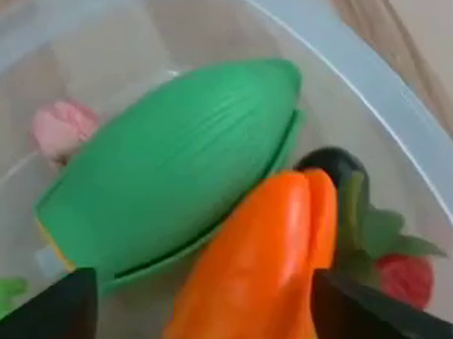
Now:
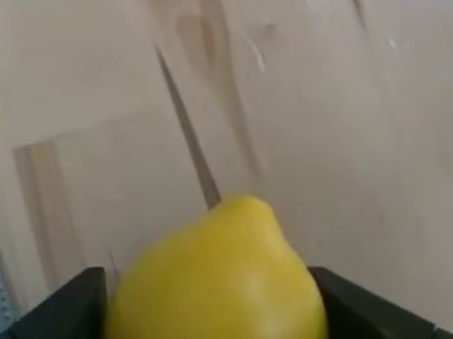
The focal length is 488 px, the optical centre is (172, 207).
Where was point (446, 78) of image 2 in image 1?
out of view
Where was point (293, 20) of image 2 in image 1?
out of view
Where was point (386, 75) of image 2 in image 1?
out of view
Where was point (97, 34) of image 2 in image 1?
out of view
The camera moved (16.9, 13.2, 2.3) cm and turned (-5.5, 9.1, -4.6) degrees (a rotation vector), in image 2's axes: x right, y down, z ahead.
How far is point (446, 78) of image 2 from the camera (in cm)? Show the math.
Match in image 1: out of view, so can't triangulate
Depth ≈ 12.6 cm
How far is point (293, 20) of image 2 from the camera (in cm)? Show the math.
Match in image 1: out of view, so can't triangulate
Depth ≈ 13.0 cm
